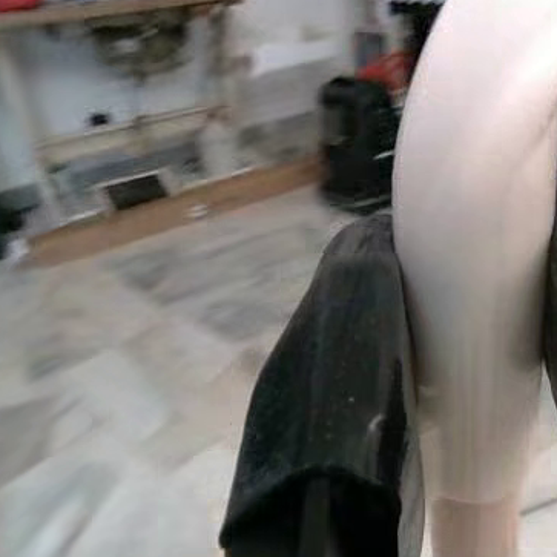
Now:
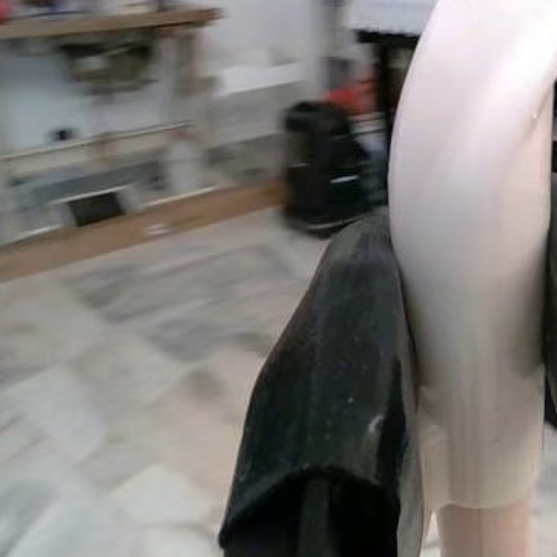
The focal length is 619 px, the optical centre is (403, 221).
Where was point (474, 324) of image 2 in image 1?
moved
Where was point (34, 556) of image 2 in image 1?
[107, 535]
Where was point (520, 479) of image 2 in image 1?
on the gripper
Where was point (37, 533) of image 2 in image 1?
[107, 513]
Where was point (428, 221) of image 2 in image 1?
moved
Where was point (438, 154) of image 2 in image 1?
moved
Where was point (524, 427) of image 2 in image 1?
on the gripper
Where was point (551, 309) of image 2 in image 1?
on the gripper
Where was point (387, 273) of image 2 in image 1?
on the gripper
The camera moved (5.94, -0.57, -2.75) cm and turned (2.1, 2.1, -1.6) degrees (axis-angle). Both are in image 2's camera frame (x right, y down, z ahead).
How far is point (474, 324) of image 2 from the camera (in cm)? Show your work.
In image 1: it moved, so can't triangulate
Estimated depth ≈ 7.6 cm
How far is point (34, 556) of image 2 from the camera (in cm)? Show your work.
In image 1: (107, 535)
Lens distortion: small
With the camera's turn undone = (107, 535) rotated by (-2.1, -2.1, 1.6) degrees = (63, 561)
Shift in x = 63 - 34 = 29 px
Pixels from centre = 63 - 403 = -340 px
Depth = (focal length · move right - pixels from centre · move ahead) / shift = (619 · 5.94 - (-340) · (-2.75)) / 29 = (3676.86 - 935) / 29 = 2741.86 / 29 = 94.5 cm
